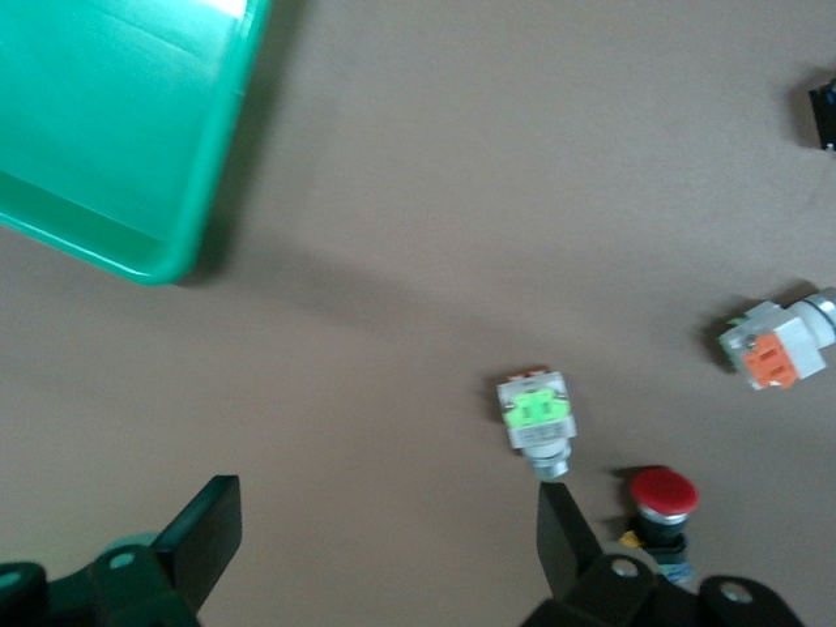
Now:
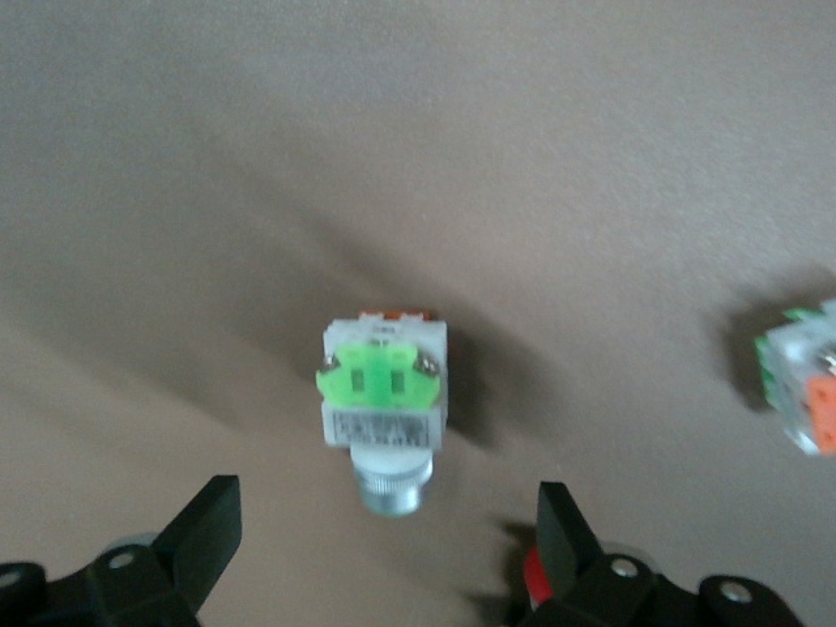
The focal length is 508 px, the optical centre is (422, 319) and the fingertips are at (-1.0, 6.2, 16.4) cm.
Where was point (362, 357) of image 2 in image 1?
[527, 400]
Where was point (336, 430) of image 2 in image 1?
[520, 440]
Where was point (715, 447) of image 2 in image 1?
[715, 397]
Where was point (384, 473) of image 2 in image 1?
[545, 457]
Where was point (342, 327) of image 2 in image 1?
[506, 387]
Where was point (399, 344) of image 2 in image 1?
[542, 389]
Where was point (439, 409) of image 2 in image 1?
[571, 416]
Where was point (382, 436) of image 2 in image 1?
[543, 437]
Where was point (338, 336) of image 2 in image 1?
[506, 392]
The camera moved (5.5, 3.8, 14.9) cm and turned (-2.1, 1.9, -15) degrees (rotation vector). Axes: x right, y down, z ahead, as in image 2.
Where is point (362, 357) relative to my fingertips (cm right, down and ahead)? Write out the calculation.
Match in image 1: (527, 400)
Lens distortion: small
Corrected for the turn = (527, 400) rotated by (2.1, -1.9, 15) degrees = (487, 403)
Disparity in x = 487 - 362 = 125 px
Pixels from centre = 487 - 422 = 65 px
Depth = (focal length · move right - pixels from centre · move ahead) / disparity = (508 · 5.5 - 65 · 14.9) / 125 = (2794 - 968.5) / 125 = 1825.5 / 125 = 14.6 cm
Right of the camera = (x - centre x) · depth / focal length = (362 - 422) · 14.6 / 508 = -1.7 cm
Down from the camera = (y - centre y) · depth / focal length = (357 - 319) · 14.6 / 508 = 1.1 cm
Offset = (right, down, depth) - fingertips = (-1.7, 1.1, 14.6) - (-1.0, 6.2, 16.4) = (-0.7, -5.1, -1.8) cm
Would closing now pinch that exact spot? no
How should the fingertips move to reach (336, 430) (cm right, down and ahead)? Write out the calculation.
Match in image 1: (520, 440)
Lens distortion: small
Corrected for the turn = (520, 440) rotated by (2.1, -1.9, 15) degrees = (470, 439)
Disparity in x = 470 - 336 = 134 px
Pixels from centre = 470 - 422 = 48 px
Depth = (focal length · move right - pixels from centre · move ahead) / disparity = (508 · 5.5 - 48 · 14.9) / 134 = (2794 - 715.2) / 134 = 2078.8 / 134 = 15.5 cm
Right of the camera = (x - centre x) · depth / focal length = (336 - 422) · 15.5 / 508 = -2.6 cm
Down from the camera = (y - centre y) · depth / focal length = (430 - 319) · 15.5 / 508 = 3.4 cm
Offset = (right, down, depth) - fingertips = (-2.6, 3.4, 15.5) - (-1.0, 6.2, 16.4) = (-1.6, -2.8, -0.9) cm
Would closing now pinch that exact spot? no
